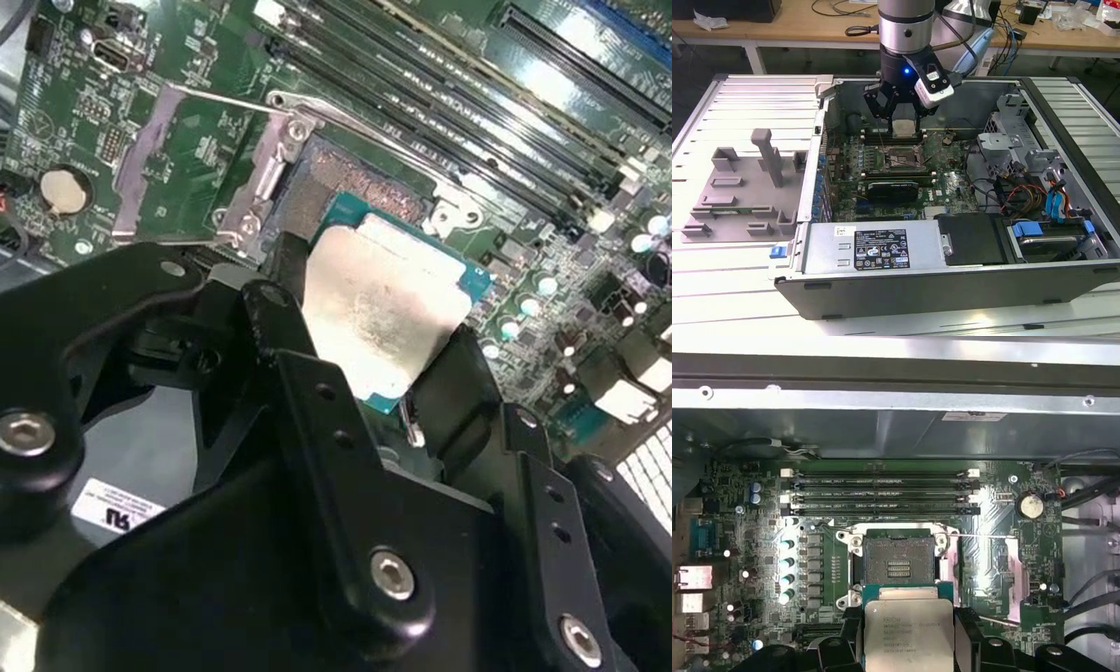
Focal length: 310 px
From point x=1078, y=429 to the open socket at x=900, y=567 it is 159 mm.
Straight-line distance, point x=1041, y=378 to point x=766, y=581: 237 mm.
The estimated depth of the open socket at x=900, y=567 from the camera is 254 mm.
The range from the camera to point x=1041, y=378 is 113 mm.
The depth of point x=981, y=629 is 123 mm.
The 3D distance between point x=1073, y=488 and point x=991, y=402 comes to 220 mm.
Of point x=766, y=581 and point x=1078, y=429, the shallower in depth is point x=1078, y=429.
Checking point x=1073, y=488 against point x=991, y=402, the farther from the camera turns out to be point x=1073, y=488.
